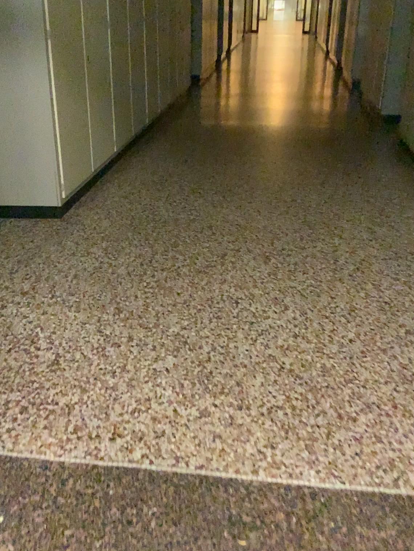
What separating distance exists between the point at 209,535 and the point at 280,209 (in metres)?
2.73

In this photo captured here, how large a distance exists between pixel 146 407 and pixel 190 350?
400 mm

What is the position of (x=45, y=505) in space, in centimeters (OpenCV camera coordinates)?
(-47, 67, 172)

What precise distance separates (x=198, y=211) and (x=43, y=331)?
1707 mm

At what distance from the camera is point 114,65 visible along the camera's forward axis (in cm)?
464

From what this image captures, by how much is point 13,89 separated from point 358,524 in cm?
301

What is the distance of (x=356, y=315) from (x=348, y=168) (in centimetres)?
253

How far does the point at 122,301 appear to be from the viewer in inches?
111

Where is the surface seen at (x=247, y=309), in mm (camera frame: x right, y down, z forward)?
(193, 163, 2772)

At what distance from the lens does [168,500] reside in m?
1.75

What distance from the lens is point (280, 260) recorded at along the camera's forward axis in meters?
3.27

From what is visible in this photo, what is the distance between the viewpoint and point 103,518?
169cm

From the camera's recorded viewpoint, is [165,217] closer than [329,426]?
No

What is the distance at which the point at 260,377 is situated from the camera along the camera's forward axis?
7.55ft

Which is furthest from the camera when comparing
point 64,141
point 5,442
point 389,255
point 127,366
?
point 64,141

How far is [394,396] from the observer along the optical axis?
2196 millimetres

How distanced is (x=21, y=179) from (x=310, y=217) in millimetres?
1917

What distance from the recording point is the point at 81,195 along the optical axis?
13.9ft

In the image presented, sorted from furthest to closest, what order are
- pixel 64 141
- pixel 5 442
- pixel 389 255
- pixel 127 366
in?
pixel 64 141, pixel 389 255, pixel 127 366, pixel 5 442

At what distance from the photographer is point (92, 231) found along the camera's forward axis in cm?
365

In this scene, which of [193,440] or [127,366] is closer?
[193,440]

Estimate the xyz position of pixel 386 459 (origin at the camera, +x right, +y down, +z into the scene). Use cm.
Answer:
(58, 59, 191)

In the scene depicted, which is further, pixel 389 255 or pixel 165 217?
pixel 165 217
